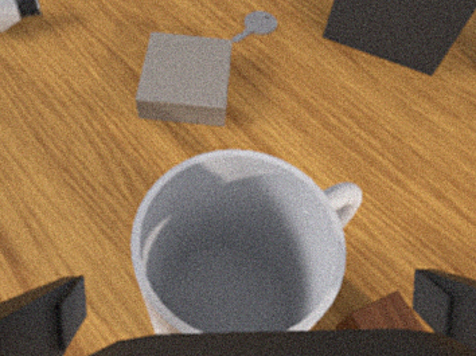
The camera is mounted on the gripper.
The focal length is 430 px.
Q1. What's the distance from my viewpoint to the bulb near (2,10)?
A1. 33.0 cm

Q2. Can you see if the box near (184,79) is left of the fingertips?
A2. yes

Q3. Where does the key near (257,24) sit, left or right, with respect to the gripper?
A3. right

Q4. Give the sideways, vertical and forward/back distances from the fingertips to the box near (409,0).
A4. right 13.0 cm / up 13.6 cm / forward 19.8 cm

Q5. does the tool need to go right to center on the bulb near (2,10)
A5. no

